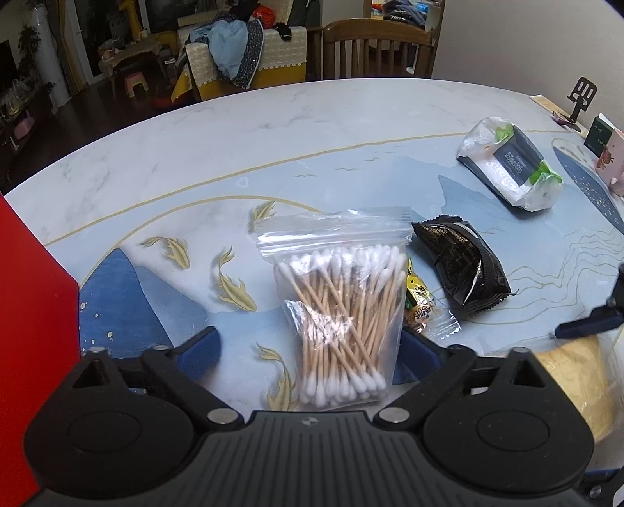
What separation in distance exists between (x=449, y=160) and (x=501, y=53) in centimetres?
75.7

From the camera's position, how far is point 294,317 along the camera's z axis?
13.3 cm

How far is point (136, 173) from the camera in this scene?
0.252 metres

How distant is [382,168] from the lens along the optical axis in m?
0.249

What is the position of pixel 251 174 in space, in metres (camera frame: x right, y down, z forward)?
(-0.049, -0.076, 0.244)

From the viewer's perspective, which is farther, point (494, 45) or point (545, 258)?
point (494, 45)

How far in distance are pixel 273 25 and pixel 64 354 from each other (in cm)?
192.9

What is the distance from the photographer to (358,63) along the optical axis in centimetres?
86.2

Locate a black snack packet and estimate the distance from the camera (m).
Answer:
[464,265], 0.161 m

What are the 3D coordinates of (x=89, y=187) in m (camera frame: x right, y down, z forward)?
(-0.239, -0.081, 0.246)

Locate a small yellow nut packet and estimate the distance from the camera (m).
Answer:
[421,308], 0.154 m

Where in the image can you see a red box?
(27, 320)

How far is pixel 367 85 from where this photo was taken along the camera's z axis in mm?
370

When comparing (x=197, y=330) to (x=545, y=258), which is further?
(x=545, y=258)

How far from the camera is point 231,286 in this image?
18.0cm

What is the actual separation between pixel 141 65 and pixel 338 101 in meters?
3.153

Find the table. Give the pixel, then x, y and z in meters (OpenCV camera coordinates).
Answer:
(234, 129), at (-0.081, -0.145, 0.291)

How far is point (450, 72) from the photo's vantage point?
806 millimetres

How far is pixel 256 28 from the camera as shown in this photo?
3.981ft

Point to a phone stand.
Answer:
[581,101]

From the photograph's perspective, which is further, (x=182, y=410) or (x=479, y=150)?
(x=479, y=150)

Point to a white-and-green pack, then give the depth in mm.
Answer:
[511,164], 223 mm

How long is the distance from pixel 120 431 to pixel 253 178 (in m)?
0.221
